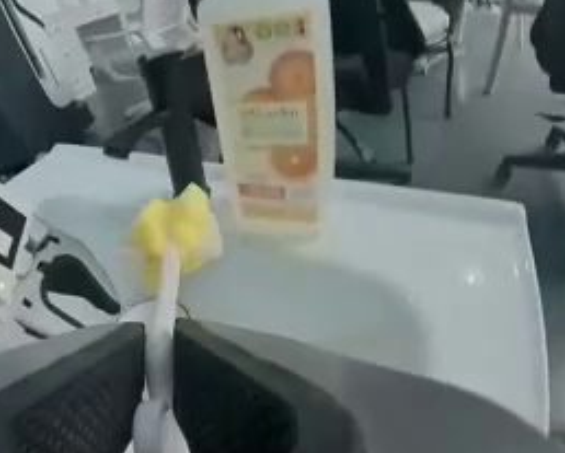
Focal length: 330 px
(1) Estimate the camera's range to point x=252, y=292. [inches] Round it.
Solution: Looks like 14 inches.
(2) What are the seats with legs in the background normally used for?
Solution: They are normally used for sitting on.
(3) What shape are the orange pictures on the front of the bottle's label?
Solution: Round
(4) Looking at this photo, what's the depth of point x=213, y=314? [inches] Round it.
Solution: About 16 inches.
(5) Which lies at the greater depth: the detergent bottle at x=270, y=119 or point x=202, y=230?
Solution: the detergent bottle at x=270, y=119
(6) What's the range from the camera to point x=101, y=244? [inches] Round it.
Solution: Around 17 inches.
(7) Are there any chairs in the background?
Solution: Yes, there are.
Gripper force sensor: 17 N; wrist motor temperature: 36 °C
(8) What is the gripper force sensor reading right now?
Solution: 17 N
